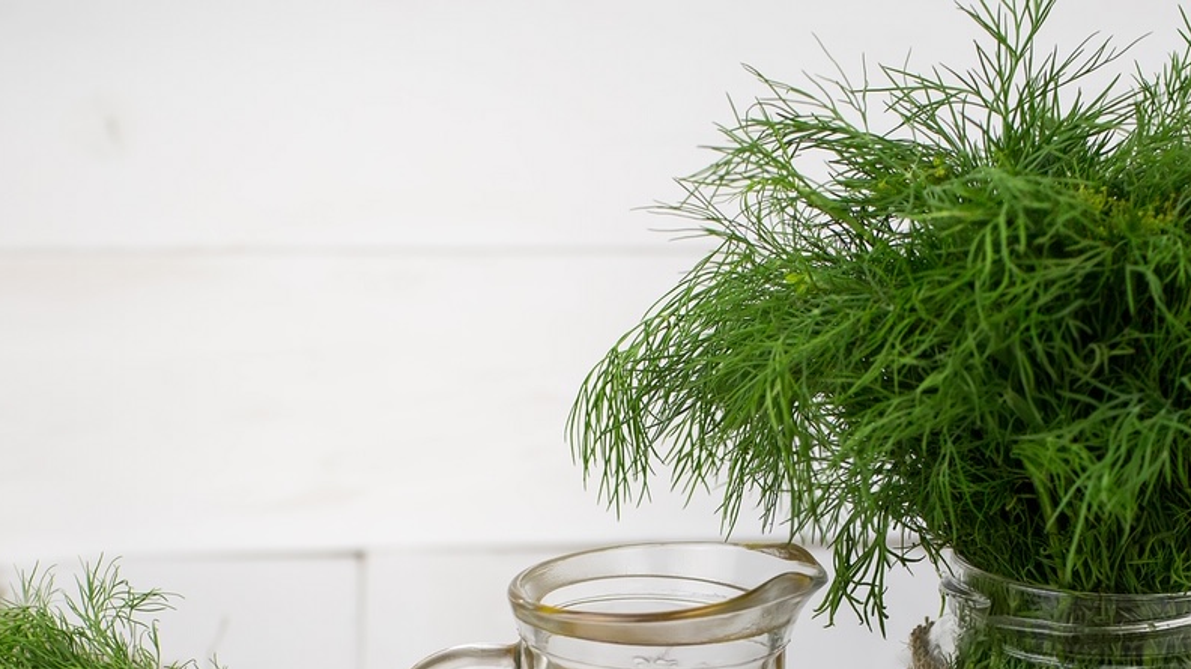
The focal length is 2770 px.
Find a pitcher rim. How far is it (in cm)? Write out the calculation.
Position in the image: (683, 575)
Edges: (510, 597), (823, 582)
Apparent span = √((823 − 510)² + (597 − 582)²) = 313 px
Physical span ≈ 7.7 cm
Depth = focal length × physical span / apparent span = 2770 × 7.7 / 313 = 68.1 cm
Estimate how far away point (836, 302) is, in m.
0.624
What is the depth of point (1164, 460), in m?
0.589
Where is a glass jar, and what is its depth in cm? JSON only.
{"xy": [1095, 641], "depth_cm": 65.0}
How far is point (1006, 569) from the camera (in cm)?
65.4
